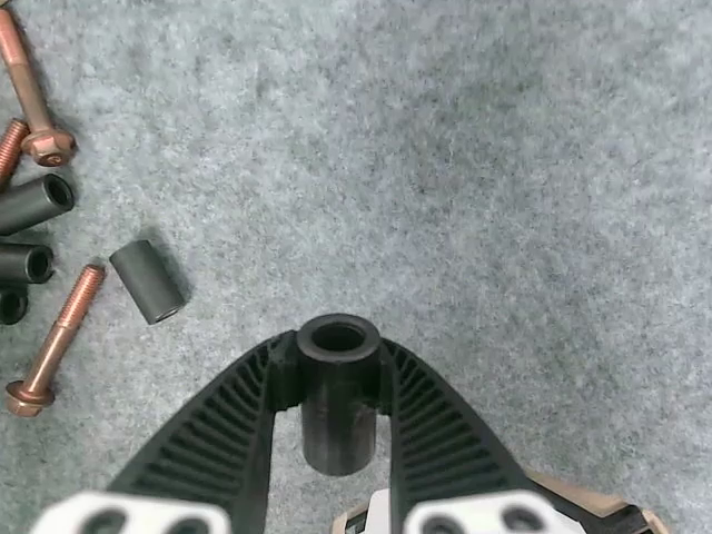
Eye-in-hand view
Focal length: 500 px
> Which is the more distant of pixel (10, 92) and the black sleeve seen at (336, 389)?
Pixel (10, 92).
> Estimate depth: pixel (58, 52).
0.230m.
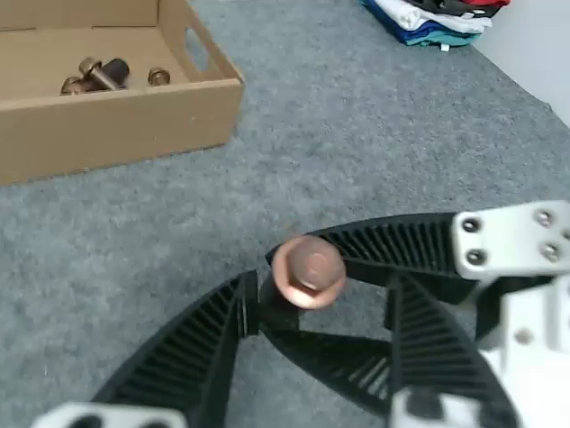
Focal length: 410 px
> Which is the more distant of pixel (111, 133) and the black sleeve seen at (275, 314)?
Pixel (111, 133).
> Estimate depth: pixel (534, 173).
0.481m.
